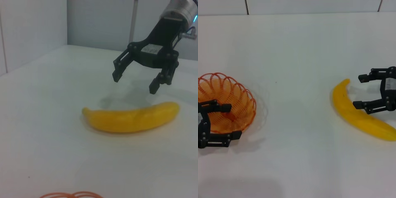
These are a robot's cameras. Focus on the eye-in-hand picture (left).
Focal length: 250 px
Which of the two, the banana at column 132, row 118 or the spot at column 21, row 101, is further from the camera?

the spot at column 21, row 101

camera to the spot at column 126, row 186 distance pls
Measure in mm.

about 317 millimetres

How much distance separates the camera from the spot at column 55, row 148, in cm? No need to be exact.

about 37 centimetres

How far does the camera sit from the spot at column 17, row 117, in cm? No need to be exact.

about 45 centimetres

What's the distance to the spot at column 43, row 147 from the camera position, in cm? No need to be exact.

about 37 centimetres

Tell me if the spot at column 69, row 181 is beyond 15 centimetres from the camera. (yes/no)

yes

